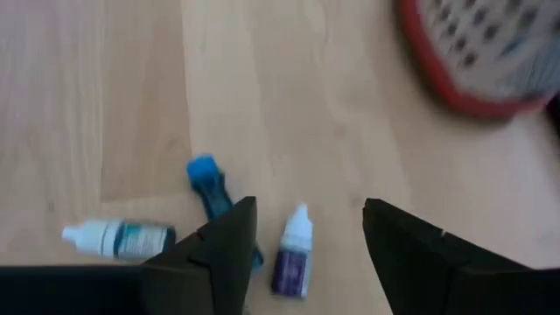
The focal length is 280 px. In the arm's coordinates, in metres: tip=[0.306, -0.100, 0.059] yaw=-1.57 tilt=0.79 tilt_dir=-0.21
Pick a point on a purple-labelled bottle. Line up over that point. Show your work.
Purple-labelled bottle: at (291, 241)
Spot straight below the gripper: (283, 227)
Error right in the picture ≈ 0.003 m
Error up in the picture ≈ -0.007 m
Picture right, in the arm's axes = (cos(yaw), sin(yaw)) = (cos(-1.57), sin(-1.57)) = (0.001, -1.000)
Picture up, in the arm's axes = (-sin(yaw), cos(yaw)) = (1.000, 0.001)
Move = error right × picture right + error up × picture up = 0.003 × (0.001, -1.000) + (-0.007) × (1.000, 0.001) = (-0.007, -0.003) m
Target = tip + move = (0.306, -0.100) + (-0.007, -0.003) = (0.299, -0.103) m
Length of the move = √((-0.007)² + (-0.003)²) = 0.008 m
Lined up already (within 0.02 m)? 0.008 < 0.02, so yes
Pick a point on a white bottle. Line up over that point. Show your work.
White bottle: at (118, 236)
Spot straight below the gripper: (283, 227)
Error right in the picture ≈ -0.076 m
Error up in the picture ≈ -0.009 m
Picture right, in the arm's axes = (cos(yaw), sin(yaw)) = (cos(-1.57), sin(-1.57)) = (0.001, -1.000)
Picture up, in the arm's axes = (-sin(yaw), cos(yaw)) = (1.000, 0.001)
Move = error right × picture right + error up × picture up = -0.076 × (0.001, -1.000) + (-0.009) × (1.000, 0.001) = (-0.009, 0.076) m
Target = tip + move = (0.306, -0.100) + (-0.009, 0.076) = (0.297, -0.024) m
Length of the move = √((-0.009)² + 0.076²) = 0.077 m
Lined up already (within 0.02 m)? 0.077 ≥ 0.02, so no
